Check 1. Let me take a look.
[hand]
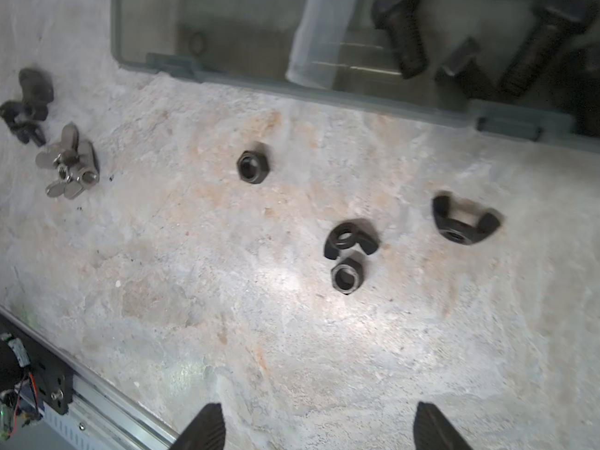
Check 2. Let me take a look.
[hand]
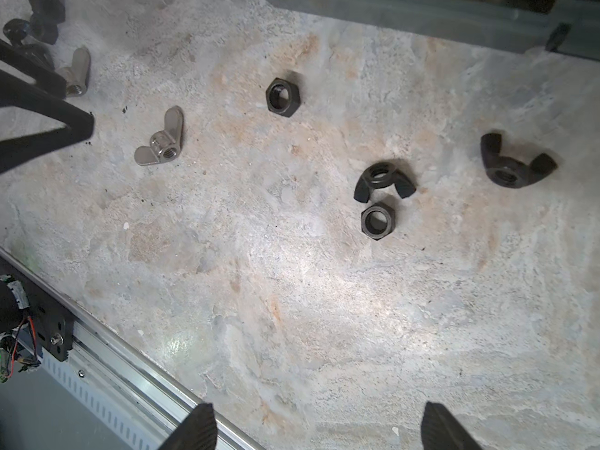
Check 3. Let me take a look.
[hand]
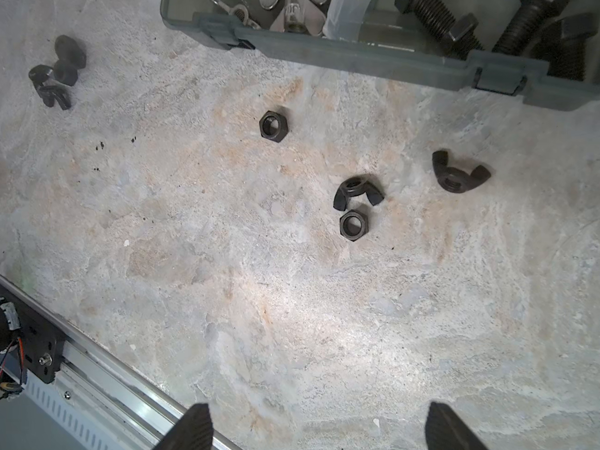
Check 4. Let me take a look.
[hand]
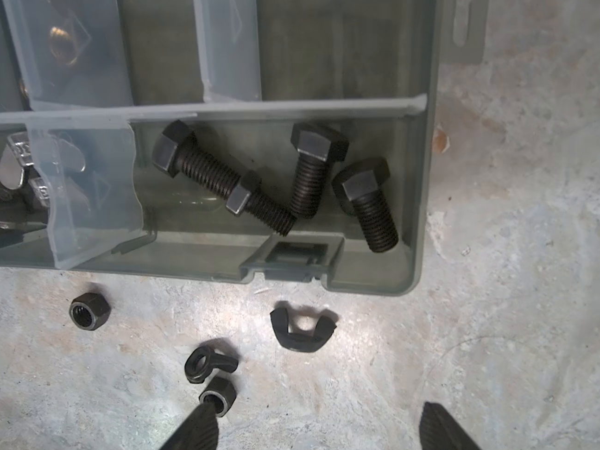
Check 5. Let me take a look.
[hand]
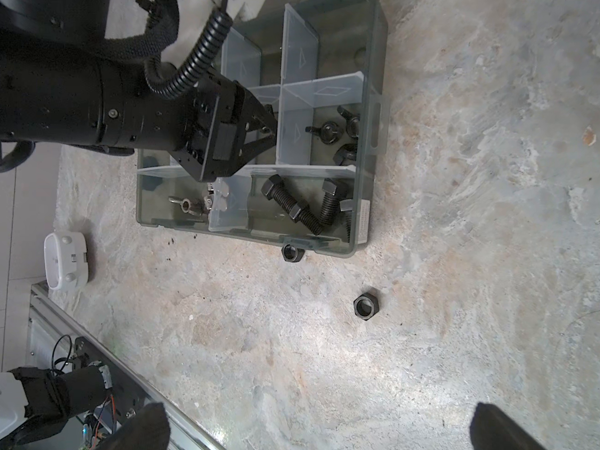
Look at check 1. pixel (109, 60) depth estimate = 29.4 cm
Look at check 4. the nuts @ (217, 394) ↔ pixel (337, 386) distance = 7.9 cm
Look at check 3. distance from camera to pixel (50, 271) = 41.2 cm
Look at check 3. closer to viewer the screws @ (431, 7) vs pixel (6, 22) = the screws @ (431, 7)
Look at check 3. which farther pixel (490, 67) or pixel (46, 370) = pixel (46, 370)
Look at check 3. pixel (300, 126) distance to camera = 26.3 cm
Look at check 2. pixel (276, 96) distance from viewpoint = 22.4 cm
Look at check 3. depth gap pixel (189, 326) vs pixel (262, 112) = 4.7 cm
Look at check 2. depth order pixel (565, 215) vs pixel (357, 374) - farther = pixel (357, 374)
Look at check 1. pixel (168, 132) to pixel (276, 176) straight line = 10.9 cm
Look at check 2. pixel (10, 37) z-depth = 33.0 cm
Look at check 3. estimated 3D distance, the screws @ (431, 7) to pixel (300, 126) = 11.8 cm
